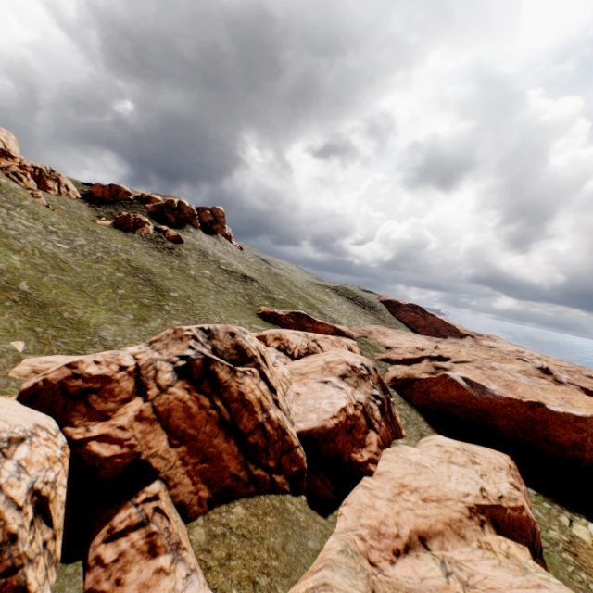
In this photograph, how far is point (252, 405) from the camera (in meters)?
20.2

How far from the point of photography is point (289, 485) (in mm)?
19344

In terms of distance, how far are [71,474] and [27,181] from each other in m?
51.9

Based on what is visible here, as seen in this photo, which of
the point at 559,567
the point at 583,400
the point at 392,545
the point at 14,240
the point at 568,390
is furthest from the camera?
the point at 568,390

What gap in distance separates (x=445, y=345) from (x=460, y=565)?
55472 millimetres

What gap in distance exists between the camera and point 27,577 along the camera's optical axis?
956 centimetres

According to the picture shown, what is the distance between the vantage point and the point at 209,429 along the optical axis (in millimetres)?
17812

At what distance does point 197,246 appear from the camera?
60.8 metres

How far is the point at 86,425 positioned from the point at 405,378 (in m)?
37.2

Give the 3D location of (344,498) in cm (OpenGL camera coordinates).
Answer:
(335, -1416, -2083)

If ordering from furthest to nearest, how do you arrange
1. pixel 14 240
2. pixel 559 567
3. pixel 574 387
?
1. pixel 574 387
2. pixel 14 240
3. pixel 559 567

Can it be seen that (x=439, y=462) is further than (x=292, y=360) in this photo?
No

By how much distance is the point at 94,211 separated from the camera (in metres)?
56.3

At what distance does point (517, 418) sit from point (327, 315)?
3352 centimetres

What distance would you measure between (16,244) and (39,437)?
1152 inches

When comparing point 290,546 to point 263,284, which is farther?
point 263,284

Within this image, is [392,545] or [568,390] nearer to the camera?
[392,545]

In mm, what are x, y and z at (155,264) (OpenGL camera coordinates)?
(-21967, 4969, -46094)

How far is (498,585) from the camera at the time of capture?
1577cm

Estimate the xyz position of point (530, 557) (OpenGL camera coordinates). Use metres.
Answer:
(15.68, -17.48, -19.88)

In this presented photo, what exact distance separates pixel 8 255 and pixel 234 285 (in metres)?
30.0

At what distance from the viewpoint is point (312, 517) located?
60.0 feet

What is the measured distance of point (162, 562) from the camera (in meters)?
12.2
